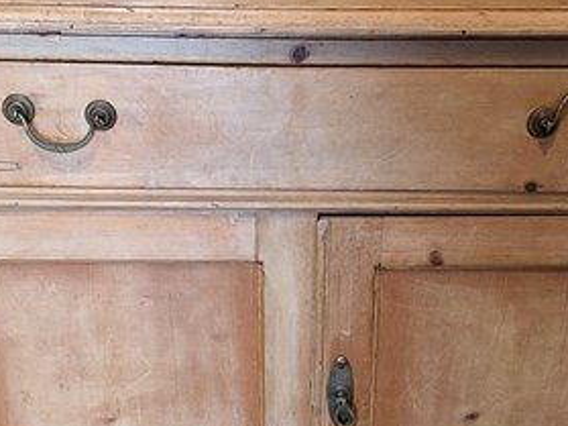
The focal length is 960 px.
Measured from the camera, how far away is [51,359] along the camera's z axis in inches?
43.6

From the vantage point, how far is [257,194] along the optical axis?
1013 mm

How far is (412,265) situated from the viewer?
105cm

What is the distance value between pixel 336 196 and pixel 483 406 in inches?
12.9

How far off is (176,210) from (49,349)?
0.24 meters

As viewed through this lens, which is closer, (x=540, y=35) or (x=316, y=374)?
(x=540, y=35)

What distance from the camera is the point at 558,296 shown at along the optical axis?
1.07 meters

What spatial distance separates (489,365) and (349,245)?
0.76 ft

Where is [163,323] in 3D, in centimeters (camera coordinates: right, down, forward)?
(-14, 13, 109)

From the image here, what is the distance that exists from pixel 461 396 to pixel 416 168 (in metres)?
0.30

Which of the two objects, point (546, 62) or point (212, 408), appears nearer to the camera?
point (546, 62)

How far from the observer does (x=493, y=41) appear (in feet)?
3.14

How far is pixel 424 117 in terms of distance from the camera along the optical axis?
0.99m

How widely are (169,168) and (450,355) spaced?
0.39 metres

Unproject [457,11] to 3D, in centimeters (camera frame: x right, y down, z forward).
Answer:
(17, -19, 94)

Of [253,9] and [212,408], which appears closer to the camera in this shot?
[253,9]

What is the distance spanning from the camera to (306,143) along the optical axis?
100cm

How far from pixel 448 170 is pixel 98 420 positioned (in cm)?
51

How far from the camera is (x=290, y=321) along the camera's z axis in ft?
3.56

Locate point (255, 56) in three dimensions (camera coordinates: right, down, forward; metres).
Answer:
(-0.03, -0.15, 0.96)

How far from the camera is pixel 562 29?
93 cm
